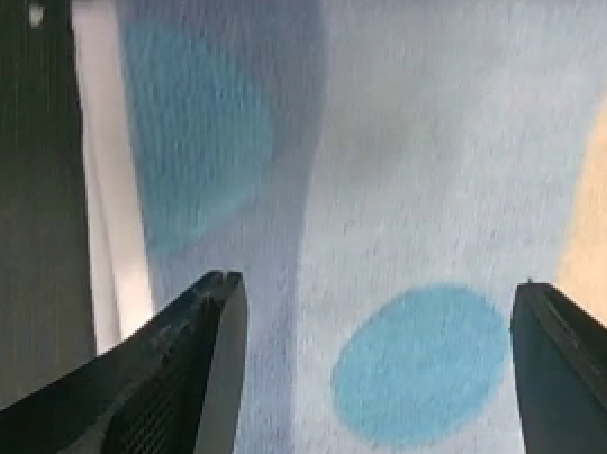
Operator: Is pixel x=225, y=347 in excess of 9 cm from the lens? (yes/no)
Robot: Yes.
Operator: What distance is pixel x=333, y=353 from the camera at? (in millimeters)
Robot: Approximately 199 mm.
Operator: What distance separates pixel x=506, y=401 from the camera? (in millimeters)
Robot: Approximately 220 mm.
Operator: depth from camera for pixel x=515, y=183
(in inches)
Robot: Approximately 7.3 in.
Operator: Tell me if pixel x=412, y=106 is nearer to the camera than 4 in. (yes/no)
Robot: No.
